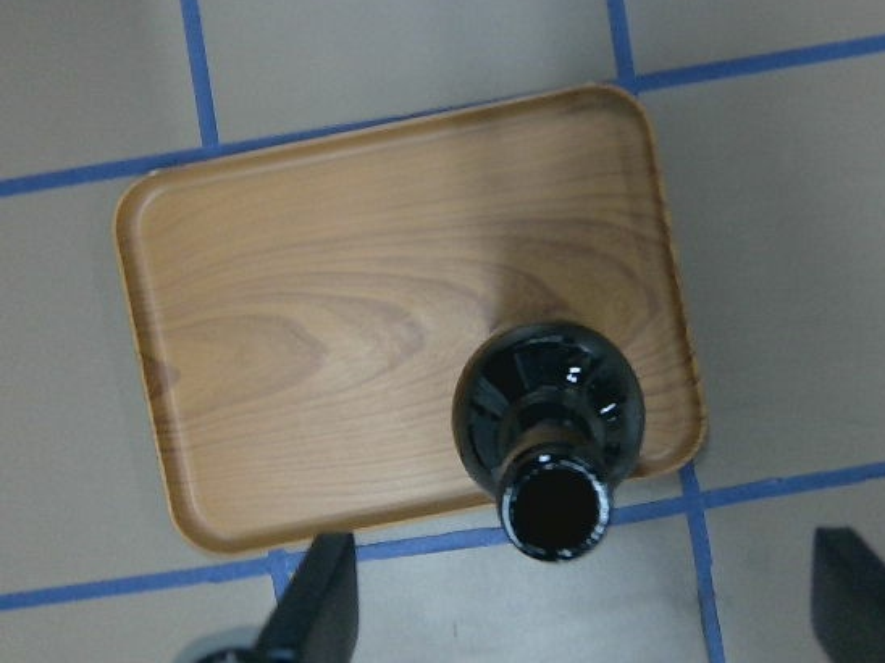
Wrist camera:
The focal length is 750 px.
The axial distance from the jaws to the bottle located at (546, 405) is 10.9 centimetres.
